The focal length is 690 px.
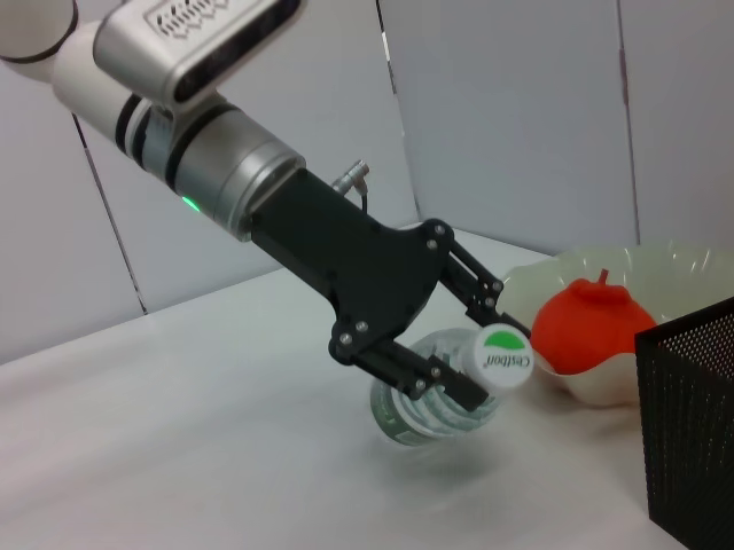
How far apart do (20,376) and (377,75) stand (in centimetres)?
57.5

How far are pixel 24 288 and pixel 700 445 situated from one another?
29.63 inches

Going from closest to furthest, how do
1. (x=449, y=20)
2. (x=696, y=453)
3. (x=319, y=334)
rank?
1. (x=696, y=453)
2. (x=319, y=334)
3. (x=449, y=20)

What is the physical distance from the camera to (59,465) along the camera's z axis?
0.559 metres

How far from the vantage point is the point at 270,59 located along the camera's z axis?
879 mm

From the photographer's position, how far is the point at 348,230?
1.084ft

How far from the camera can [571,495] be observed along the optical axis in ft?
1.316

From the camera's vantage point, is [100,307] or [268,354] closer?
[268,354]

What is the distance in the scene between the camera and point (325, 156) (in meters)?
0.939

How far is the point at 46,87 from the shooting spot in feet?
2.566

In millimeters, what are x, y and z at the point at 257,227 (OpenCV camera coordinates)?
(-55, -23, 327)

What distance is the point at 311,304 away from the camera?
0.782 metres

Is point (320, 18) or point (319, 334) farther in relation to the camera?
point (320, 18)

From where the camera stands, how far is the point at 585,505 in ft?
1.282

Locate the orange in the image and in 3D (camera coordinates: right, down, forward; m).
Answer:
(587, 322), at (0.144, 0.031, 0.472)

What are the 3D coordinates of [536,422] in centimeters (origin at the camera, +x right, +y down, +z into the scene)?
(11.0, 10.0, 47.7)

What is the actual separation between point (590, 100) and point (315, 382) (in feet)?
1.185

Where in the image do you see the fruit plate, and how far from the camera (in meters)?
(642, 269), 0.585 meters

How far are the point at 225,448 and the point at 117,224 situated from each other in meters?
0.423
